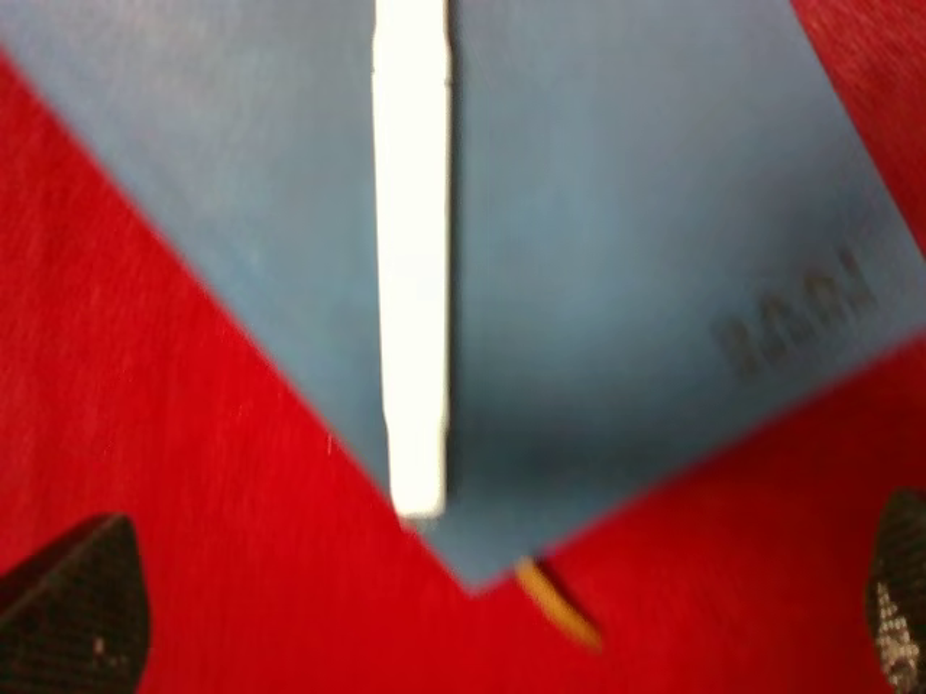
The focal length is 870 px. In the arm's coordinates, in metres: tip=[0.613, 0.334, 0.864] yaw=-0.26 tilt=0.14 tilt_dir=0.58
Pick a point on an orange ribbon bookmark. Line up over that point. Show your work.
Orange ribbon bookmark: at (557, 605)
Where the gripper would land: (445, 349)
Offset right in the picture: about 0.034 m
Offset up in the picture: about -0.089 m
Picture right, in the arm's axes = (cos(yaw), sin(yaw)) = (cos(-0.26), sin(-0.26)) = (0.966, -0.257)
Picture up, in the arm's axes = (-sin(yaw), cos(yaw)) = (0.257, 0.966)
Move = offset right * picture right + offset up * picture up = 0.034 * (0.966, -0.257) + (-0.089) * (0.257, 0.966) = (0.010, -0.095) m
New position = tip + move = (0.613, 0.334) + (0.010, -0.095) = (0.623, 0.239) m
Distance to move = sqrt(0.010^2 + (-0.095)^2) = 0.096 m
Lined up before moving (within 0.02 m)? 0.096 >= 0.02, so no
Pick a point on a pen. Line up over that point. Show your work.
Pen: at (413, 289)
Where the gripper would land: (445, 349)
Offset right in the picture: about -0.008 m
Offset up in the picture: about 0.015 m
Picture right, in the arm's axes = (cos(yaw), sin(yaw)) = (cos(-0.26), sin(-0.26)) = (0.966, -0.257)
Picture up, in the arm's axes = (-sin(yaw), cos(yaw)) = (0.257, 0.966)
Move = offset right * picture right + offset up * picture up = -0.008 * (0.966, -0.257) + 0.015 * (0.257, 0.966) = (-0.004, 0.017) m
New position = tip + move = (0.613, 0.334) + (-0.004, 0.017) = (0.609, 0.351) m
Distance to move = sqrt((-0.004)^2 + 0.017^2) = 0.017 m
Lined up before moving (within 0.02 m)? 0.017 < 0.02, so yes
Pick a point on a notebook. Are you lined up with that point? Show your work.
Notebook: at (637, 217)
Where the gripper would land: (445, 349)
Offset right in the picture: about 0.050 m
Offset up in the picture: about 0.031 m
Picture right, in the arm's axes = (cos(yaw), sin(yaw)) = (cos(-0.26), sin(-0.26)) = (0.966, -0.257)
Picture up, in the arm's axes = (-sin(yaw), cos(yaw)) = (0.257, 0.966)
Move = offset right * picture right + offset up * picture up = 0.050 * (0.966, -0.257) + 0.031 * (0.257, 0.966) = (0.056, 0.017) m
New position = tip + move = (0.613, 0.334) + (0.056, 0.017) = (0.669, 0.351) m
Distance to move = sqrt(0.056^2 + 0.017^2) = 0.059 m
Lined up (within 0.02 m)? 0.059 >= 0.02, so no
